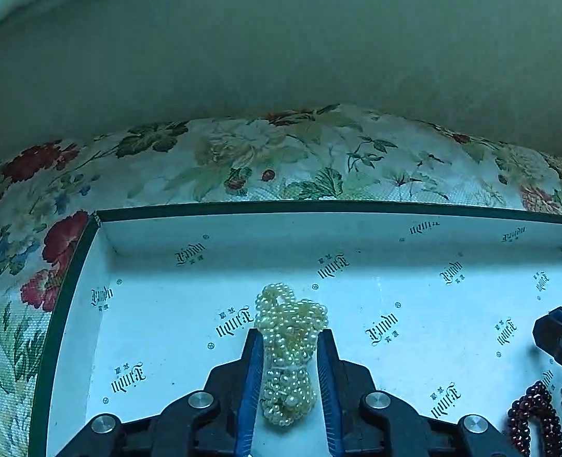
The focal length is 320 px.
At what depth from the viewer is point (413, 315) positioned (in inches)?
5.89

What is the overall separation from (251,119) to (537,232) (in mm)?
261

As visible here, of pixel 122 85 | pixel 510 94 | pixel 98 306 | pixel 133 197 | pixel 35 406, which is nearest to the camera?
pixel 35 406

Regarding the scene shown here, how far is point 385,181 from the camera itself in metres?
0.220

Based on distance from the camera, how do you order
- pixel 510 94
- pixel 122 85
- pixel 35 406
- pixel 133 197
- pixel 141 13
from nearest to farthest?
pixel 35 406
pixel 133 197
pixel 141 13
pixel 122 85
pixel 510 94

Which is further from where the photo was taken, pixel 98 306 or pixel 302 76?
pixel 302 76

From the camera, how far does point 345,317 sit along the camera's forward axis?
0.489 ft

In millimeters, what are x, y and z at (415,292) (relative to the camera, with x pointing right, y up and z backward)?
(72, -33, -158)

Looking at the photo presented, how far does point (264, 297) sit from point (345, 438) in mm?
79

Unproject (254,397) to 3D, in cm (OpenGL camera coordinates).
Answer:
(-0.8, -4.8, -8.3)

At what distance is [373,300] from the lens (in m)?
0.156

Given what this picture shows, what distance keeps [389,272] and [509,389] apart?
0.096 meters

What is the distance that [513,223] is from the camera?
0.161 m

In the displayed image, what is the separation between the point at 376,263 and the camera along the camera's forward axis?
0.558 feet

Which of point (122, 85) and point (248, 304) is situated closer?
point (248, 304)

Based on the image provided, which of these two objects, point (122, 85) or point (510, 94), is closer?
point (122, 85)

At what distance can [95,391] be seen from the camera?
0.119 m

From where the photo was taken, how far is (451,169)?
0.779 ft

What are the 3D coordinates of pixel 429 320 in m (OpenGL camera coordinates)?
(0.076, -0.046, -0.147)

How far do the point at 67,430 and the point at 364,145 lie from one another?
0.270 metres

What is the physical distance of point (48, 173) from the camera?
262 millimetres

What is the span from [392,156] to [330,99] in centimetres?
15.1

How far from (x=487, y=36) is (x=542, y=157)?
6.70 inches
